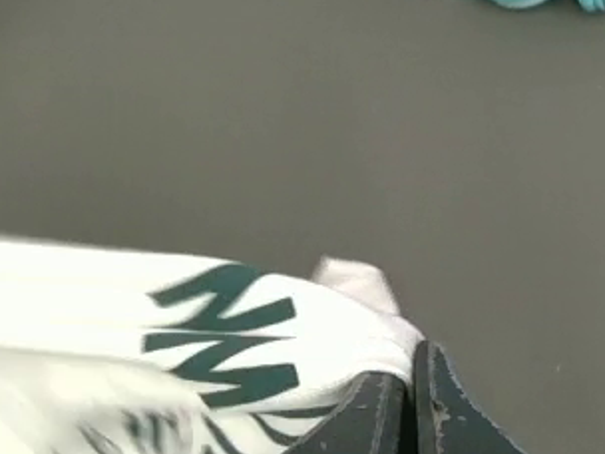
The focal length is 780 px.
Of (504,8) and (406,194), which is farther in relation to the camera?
(504,8)

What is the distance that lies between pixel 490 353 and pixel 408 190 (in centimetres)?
13.6

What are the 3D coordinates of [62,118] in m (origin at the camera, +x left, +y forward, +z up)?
(0.180, 0.636, 0.082)

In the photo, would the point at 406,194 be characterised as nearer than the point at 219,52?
Yes

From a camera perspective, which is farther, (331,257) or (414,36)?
(414,36)

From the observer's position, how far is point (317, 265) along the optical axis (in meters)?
0.553

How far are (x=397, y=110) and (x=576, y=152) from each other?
0.141 metres

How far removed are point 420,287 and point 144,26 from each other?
1.051 feet

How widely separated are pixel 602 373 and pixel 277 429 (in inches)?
15.64

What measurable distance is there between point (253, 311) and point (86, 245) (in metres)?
0.445

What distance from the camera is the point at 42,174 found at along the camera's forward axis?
614mm

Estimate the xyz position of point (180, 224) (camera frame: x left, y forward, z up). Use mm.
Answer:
(85, 581, 2)

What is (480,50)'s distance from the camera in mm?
618

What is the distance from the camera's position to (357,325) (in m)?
0.152

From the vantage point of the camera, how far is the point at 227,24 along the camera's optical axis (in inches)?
25.91

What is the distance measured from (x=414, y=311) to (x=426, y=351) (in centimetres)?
40.1

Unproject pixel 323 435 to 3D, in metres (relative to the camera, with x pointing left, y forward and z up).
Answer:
(-0.003, 0.097, -0.026)

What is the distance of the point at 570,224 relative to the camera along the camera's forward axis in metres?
0.542

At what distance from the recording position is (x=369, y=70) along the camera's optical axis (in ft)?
2.039

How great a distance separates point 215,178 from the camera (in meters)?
0.594

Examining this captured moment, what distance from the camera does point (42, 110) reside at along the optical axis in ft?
2.103
